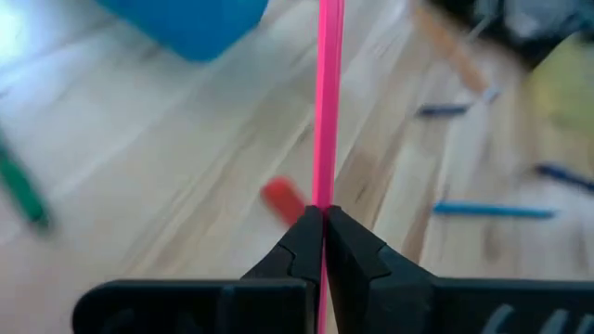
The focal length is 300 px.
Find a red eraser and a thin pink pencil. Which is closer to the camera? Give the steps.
Red eraser: pixel (281, 195), depth ≈ 22.3 cm
Thin pink pencil: pixel (327, 70), depth ≈ 9.5 cm
Depths: 9.5 < 22.3
Closer to the camera: thin pink pencil
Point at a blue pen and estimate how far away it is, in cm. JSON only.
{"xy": [446, 208], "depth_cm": 27.1}
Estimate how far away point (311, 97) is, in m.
0.286
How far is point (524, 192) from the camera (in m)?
0.328
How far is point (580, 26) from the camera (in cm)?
45.0
